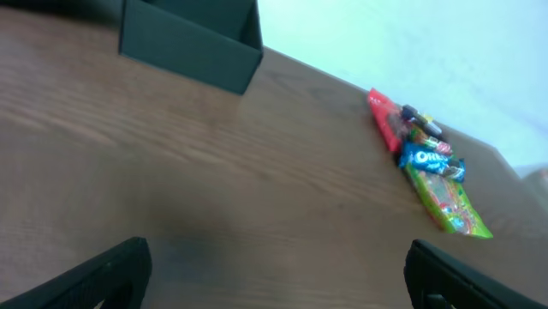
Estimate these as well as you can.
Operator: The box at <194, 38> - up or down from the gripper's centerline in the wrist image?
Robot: Needs to go up.
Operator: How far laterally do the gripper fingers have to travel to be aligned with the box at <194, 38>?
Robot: 10.7 cm to the left, approximately.
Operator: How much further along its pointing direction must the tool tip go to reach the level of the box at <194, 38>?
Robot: About 32.4 cm.
